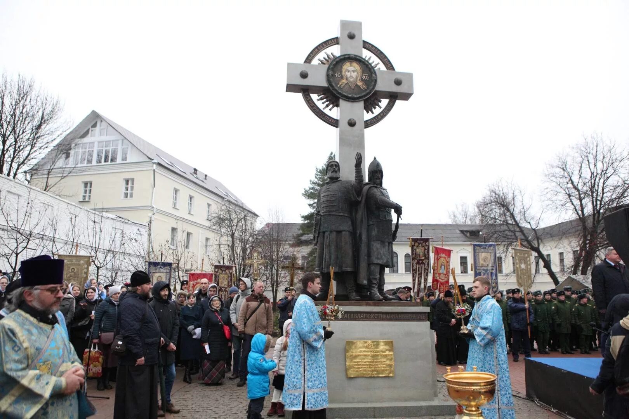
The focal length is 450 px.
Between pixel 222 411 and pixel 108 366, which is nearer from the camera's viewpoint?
pixel 222 411

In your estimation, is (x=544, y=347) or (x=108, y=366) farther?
(x=544, y=347)

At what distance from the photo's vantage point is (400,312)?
21.7ft

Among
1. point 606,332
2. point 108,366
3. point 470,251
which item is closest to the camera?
point 606,332

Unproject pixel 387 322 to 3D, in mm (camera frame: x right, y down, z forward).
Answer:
(1063, 1653, 6512)

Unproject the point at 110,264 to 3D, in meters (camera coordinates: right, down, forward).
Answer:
(-10.29, 2.80, 22.53)

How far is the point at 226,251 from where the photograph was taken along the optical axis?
3350cm

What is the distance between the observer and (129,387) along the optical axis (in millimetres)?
5359

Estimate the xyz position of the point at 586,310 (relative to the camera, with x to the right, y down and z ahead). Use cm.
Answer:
(888, 329, 1455)

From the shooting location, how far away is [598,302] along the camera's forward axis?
6.71m

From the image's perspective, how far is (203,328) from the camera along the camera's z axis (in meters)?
9.18

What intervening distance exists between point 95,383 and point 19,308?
7.45 m

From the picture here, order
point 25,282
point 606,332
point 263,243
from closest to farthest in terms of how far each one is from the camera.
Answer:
1. point 25,282
2. point 606,332
3. point 263,243

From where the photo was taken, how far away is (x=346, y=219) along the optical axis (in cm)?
734

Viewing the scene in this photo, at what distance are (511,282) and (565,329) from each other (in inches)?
1362

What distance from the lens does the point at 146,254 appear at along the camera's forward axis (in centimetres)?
2656

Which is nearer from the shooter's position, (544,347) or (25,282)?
(25,282)

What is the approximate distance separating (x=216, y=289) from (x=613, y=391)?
825 cm

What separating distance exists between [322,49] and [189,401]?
693 centimetres

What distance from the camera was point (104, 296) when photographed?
33.7ft

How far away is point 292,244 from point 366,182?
91.1 ft

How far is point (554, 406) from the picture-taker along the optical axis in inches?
268

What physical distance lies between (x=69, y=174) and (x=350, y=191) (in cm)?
3333
